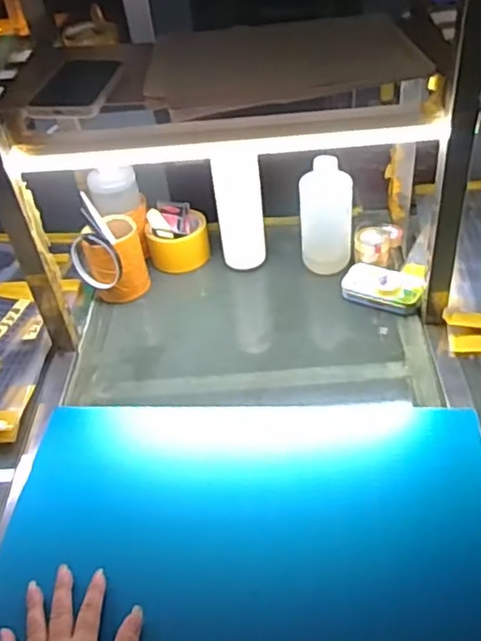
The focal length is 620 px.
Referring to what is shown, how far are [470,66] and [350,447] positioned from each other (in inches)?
16.41

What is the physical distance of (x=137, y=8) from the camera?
1.530m

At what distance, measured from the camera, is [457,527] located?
615 millimetres

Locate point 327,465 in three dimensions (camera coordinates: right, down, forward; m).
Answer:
(0.099, 0.165, 0.695)

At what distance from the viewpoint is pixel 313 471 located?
692mm

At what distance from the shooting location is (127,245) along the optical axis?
89.1 cm

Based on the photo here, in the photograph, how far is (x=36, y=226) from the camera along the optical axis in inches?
29.11

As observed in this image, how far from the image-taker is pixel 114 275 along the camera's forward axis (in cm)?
87.9

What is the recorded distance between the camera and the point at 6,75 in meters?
0.786

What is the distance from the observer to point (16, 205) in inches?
28.12

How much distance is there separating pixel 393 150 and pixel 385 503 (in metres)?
0.573

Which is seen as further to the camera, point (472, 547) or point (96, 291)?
point (96, 291)

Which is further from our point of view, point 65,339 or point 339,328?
point 339,328

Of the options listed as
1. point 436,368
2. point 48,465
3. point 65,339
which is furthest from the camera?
point 65,339

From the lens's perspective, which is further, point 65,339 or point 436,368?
point 65,339

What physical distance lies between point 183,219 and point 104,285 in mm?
159

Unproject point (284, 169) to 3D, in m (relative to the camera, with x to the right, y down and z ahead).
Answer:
(0.061, -0.207, 0.872)

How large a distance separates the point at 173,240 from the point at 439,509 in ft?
1.791

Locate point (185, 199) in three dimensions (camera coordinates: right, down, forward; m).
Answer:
(-0.085, -0.186, 0.977)

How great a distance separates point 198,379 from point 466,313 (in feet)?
1.180

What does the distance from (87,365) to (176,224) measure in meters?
0.263

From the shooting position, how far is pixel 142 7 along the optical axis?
4.986 feet

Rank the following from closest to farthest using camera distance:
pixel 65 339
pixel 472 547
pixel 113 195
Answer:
pixel 472 547, pixel 65 339, pixel 113 195
